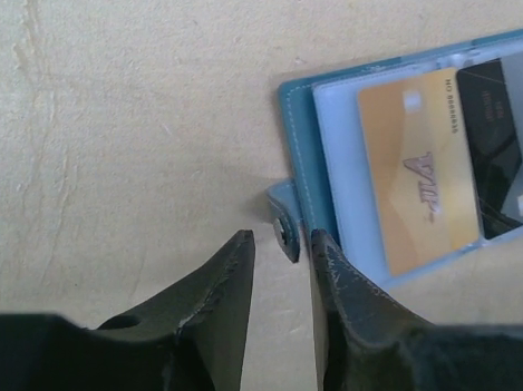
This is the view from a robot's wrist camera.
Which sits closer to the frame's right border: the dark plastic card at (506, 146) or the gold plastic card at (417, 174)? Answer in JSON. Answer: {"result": "the dark plastic card"}
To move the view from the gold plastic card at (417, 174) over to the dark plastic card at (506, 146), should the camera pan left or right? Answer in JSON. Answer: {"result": "right"}
